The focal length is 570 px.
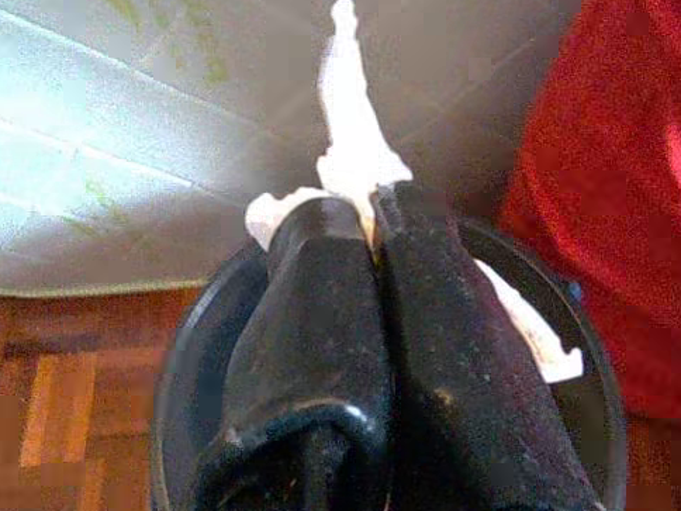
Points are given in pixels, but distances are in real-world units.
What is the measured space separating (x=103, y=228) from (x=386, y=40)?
0.34m

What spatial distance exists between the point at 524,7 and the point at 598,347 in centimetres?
21.9

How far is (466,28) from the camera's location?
0.37 metres

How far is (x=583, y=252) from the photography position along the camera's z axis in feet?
1.25

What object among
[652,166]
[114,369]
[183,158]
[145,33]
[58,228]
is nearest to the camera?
[652,166]

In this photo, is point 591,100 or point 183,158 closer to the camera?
point 591,100

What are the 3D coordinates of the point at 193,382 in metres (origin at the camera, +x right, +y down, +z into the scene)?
(-0.102, 0.088, 0.401)

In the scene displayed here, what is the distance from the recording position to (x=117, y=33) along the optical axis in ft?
1.16

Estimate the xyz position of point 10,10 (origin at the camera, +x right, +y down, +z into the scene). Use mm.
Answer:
(-196, -145, 335)

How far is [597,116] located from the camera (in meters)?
0.30

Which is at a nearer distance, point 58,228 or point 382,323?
point 382,323

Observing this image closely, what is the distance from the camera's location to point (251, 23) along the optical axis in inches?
13.95

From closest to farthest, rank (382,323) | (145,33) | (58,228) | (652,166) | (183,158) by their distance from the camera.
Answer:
(382,323) < (652,166) < (145,33) < (183,158) < (58,228)

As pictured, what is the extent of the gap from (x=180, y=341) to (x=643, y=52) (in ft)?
1.06

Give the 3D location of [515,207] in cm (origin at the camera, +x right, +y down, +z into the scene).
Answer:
(13.2, -3.6, 42.3)

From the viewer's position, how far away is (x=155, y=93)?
1.322 feet

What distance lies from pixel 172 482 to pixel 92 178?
26.3 centimetres

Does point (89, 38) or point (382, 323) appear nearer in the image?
point (382, 323)

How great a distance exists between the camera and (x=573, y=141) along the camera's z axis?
12.85 inches

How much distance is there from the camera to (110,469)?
63.9cm

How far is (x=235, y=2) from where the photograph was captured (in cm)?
34.0

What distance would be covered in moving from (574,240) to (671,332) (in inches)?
4.66
